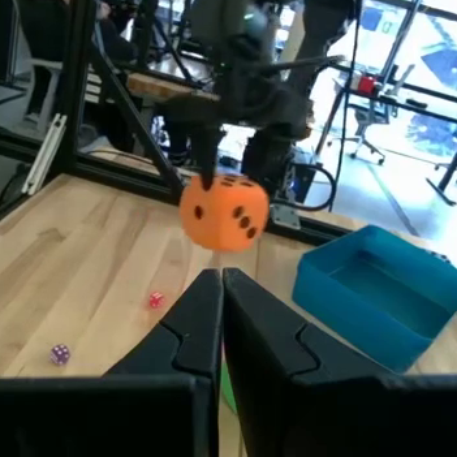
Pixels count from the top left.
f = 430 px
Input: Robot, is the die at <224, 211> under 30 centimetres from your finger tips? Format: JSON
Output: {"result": false}
